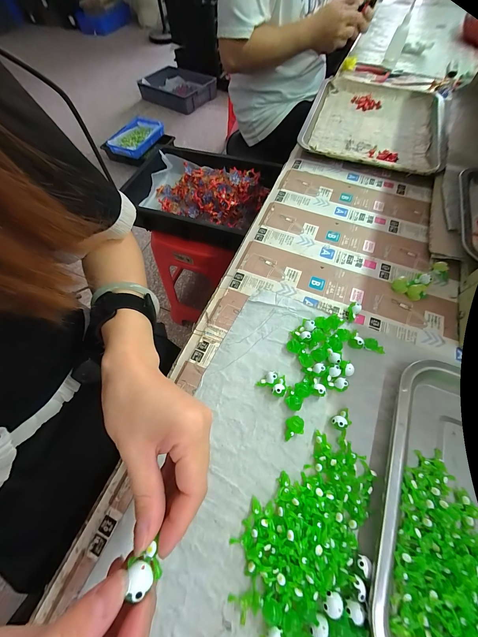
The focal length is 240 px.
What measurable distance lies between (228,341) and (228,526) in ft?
0.589

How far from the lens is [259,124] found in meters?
0.877

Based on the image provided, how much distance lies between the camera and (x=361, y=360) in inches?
11.21

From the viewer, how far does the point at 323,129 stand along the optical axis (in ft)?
1.651

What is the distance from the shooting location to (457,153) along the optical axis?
433 mm

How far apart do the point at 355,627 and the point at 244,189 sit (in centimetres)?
81.7

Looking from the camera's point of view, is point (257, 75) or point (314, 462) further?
point (257, 75)

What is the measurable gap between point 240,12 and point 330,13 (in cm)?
24.3

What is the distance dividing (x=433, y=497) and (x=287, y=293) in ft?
0.833

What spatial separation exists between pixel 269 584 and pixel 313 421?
135mm

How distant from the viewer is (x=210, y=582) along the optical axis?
20.6cm

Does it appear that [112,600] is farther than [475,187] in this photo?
No

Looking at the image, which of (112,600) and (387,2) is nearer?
(112,600)

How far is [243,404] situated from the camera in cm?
26.9

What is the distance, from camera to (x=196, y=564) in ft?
0.694

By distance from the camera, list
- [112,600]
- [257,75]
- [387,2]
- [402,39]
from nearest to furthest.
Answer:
[112,600] → [402,39] → [257,75] → [387,2]

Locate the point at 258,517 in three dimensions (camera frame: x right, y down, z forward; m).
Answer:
(0.017, 0.181, 0.220)

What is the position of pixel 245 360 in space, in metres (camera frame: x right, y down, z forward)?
(0.007, 0.051, 0.291)

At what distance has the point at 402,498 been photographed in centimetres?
22.5

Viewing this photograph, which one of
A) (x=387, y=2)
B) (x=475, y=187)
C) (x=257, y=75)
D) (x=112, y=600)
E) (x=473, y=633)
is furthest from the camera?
(x=387, y=2)

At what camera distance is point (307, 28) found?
0.606 meters

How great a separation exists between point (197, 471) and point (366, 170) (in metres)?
0.528

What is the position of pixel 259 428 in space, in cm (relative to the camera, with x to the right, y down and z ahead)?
(2.2, 11.7, 25.8)
